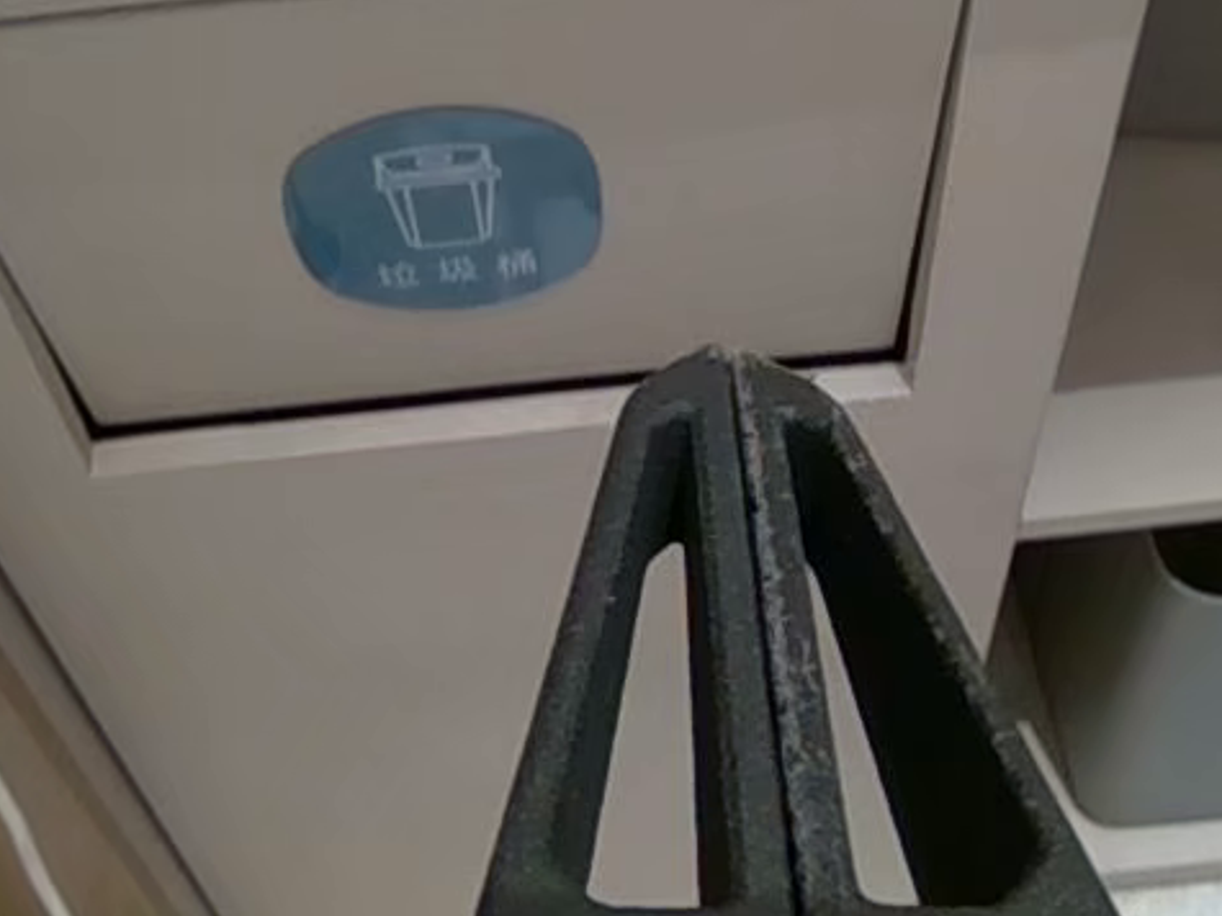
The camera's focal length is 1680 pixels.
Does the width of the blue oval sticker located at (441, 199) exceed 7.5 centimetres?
yep
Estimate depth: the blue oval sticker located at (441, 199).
about 0.534 metres
